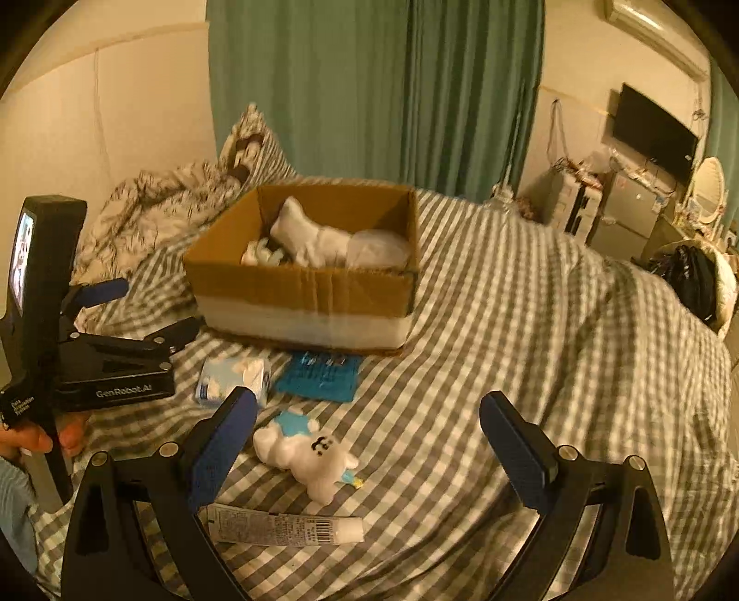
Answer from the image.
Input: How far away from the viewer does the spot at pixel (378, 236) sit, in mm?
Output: Approximately 280 mm.
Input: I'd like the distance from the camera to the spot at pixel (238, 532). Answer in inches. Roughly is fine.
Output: 5 in, roughly.
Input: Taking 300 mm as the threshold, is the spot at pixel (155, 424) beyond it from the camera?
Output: No.
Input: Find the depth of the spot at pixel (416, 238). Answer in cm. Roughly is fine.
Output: Maybe 25 cm.
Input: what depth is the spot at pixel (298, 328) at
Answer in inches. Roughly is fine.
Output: It's 10 in away.
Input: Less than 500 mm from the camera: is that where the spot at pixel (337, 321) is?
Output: Yes.
